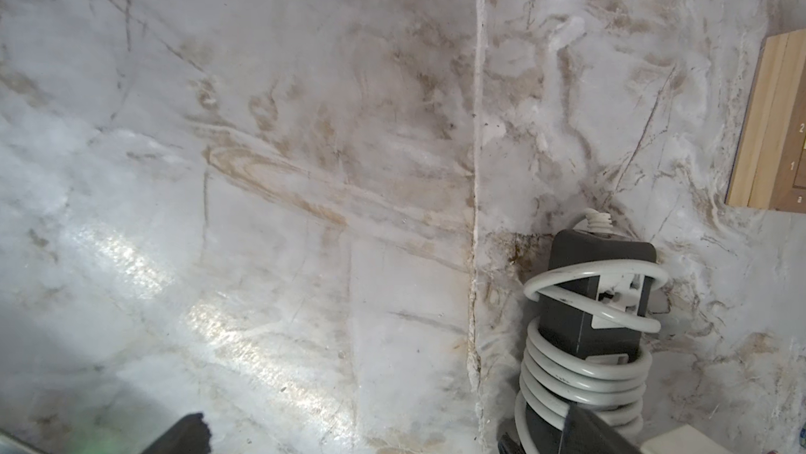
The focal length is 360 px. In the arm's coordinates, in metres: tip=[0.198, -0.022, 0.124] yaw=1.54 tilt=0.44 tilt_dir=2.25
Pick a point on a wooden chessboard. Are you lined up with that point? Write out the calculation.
Wooden chessboard: at (794, 165)
Where the gripper would land: (317, 280)
Gap right in the image ≈ 0.353 m
Gap up in the image ≈ 0.058 m
Image right, in the arm's axes = (cos(yaw), sin(yaw)) = (cos(1.54), sin(1.54)) = (0.031, 1.000)
Image up, in the arm's axes = (-sin(yaw), cos(yaw)) = (-1.000, 0.031)
Move = gap right × image right + gap up × image up = 0.353 × (0.031, 1.000) + 0.058 × (-1.000, 0.031) = (-0.047, 0.355) m
New position = tip + move = (0.198, -0.022) + (-0.047, 0.355) = (0.151, 0.333) m
Distance to move = √((-0.047)² + 0.355²) = 0.358 m
Lined up (within 0.02 m)? 0.358 ≥ 0.02, so no
